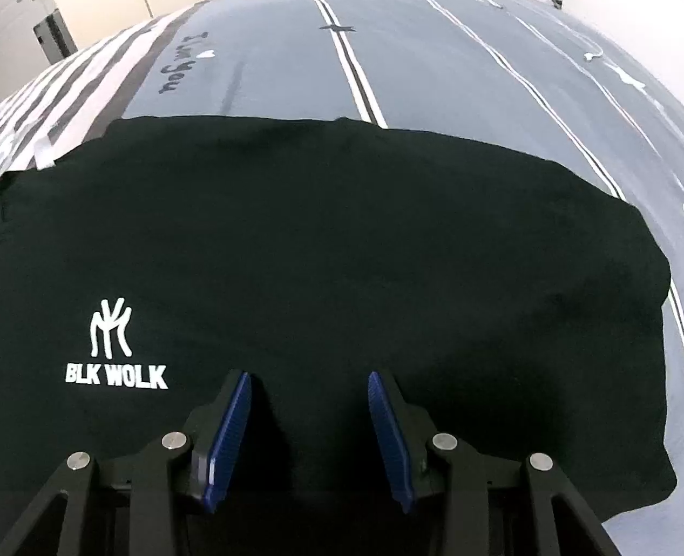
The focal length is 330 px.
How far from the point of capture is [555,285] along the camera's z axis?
0.448 feet

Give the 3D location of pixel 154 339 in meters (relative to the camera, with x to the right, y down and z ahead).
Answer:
(-0.084, 0.027, 0.131)

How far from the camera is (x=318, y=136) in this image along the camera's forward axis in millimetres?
191

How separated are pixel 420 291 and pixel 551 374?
7.0 cm

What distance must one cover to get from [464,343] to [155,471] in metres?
0.116

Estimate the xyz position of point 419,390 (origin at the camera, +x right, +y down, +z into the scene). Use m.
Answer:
(0.030, 0.042, 0.120)

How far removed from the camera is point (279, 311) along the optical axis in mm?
136

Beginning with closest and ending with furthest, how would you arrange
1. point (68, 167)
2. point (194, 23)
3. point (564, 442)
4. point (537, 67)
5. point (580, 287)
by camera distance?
1. point (564, 442)
2. point (580, 287)
3. point (68, 167)
4. point (537, 67)
5. point (194, 23)

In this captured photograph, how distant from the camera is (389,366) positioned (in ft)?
0.409

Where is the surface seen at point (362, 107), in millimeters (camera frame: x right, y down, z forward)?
(17, -125, 222)

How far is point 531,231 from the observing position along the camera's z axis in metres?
0.152

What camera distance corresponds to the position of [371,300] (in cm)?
13.8

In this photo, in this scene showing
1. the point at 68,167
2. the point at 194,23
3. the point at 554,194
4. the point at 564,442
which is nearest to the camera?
the point at 564,442

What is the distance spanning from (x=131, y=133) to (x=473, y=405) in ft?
0.936

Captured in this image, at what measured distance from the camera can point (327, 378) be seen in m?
0.123

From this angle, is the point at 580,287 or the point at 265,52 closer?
the point at 580,287

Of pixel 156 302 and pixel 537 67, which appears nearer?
pixel 156 302

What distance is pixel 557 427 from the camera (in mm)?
107

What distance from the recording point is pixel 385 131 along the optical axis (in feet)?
0.627

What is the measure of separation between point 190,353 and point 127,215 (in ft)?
0.341

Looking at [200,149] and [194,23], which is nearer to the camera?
[200,149]

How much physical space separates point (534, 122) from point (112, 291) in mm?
317

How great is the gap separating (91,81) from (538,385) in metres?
0.615
